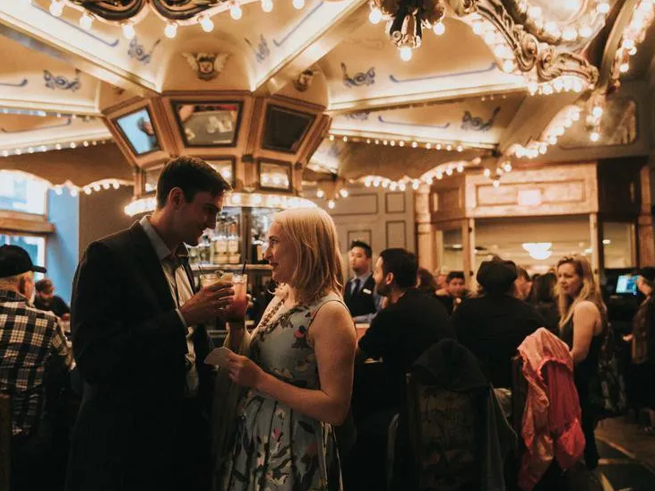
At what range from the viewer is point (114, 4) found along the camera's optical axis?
336 cm

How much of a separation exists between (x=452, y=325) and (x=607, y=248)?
860 cm

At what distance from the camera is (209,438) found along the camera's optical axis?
2.13 metres

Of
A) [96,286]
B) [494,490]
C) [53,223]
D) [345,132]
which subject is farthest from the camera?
[53,223]

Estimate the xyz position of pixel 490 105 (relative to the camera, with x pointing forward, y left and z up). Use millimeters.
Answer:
(7046, -1686, 1449)

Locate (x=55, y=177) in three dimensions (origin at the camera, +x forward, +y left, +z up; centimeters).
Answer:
(797, 318, 79)

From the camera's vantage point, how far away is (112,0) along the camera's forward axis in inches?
132

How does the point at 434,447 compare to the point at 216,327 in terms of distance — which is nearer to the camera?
the point at 434,447

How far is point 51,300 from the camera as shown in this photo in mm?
8077

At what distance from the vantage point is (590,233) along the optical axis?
453 inches

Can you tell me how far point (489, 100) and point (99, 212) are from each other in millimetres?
6465

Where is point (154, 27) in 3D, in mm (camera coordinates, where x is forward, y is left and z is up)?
(4750, 1206, 1521)

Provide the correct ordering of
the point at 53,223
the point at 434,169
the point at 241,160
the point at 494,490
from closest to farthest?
1. the point at 494,490
2. the point at 241,160
3. the point at 434,169
4. the point at 53,223

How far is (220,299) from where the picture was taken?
195 cm

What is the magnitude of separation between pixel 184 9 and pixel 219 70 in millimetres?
1548

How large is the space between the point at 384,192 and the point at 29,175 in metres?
5.96

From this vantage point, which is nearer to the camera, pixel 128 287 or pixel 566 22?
pixel 128 287

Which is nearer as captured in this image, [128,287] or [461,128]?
[128,287]

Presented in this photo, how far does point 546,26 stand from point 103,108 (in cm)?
347

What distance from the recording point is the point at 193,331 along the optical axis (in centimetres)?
221

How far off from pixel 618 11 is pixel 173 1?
9.87 feet

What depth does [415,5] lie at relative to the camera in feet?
11.2

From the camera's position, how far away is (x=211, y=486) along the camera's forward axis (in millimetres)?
2068
